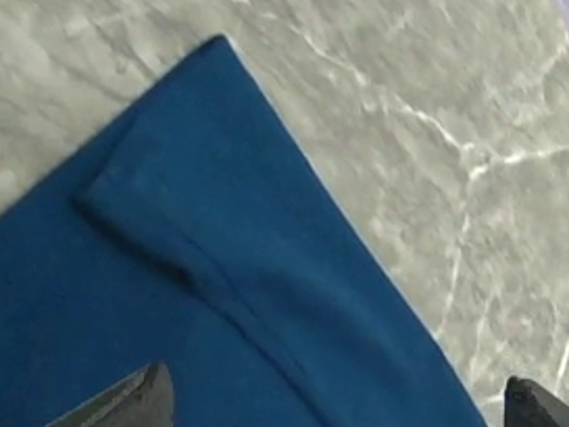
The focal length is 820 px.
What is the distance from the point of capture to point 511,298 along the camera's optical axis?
47.6 cm

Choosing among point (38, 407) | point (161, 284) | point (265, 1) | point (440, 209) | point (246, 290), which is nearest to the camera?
point (38, 407)

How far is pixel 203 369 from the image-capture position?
1.062 feet

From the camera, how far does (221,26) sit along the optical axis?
355 mm

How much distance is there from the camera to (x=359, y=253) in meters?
0.382

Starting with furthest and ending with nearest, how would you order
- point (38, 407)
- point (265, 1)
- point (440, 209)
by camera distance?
point (440, 209), point (265, 1), point (38, 407)

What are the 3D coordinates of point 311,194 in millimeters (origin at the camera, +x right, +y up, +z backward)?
(13, 8, -367)

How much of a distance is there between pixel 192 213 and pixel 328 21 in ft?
0.437

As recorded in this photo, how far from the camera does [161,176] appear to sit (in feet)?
1.019

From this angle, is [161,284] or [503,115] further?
[503,115]

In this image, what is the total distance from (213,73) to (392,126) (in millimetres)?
115

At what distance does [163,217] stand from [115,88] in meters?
0.053

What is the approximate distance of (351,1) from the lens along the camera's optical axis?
1.346ft

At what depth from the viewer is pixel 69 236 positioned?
11.62 inches

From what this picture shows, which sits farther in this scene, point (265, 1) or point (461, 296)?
point (461, 296)

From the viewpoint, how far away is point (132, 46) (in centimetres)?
32.6

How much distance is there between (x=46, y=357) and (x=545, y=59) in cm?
37.9

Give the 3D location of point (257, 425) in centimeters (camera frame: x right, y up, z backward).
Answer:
(-1.1, -8.9, -33.9)

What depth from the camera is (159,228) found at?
30.4 cm

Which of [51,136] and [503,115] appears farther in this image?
[503,115]

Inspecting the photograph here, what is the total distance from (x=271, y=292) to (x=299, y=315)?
0.019 m

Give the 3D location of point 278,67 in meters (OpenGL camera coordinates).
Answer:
(-0.002, 0.064, -0.373)

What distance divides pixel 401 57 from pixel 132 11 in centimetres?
15.7
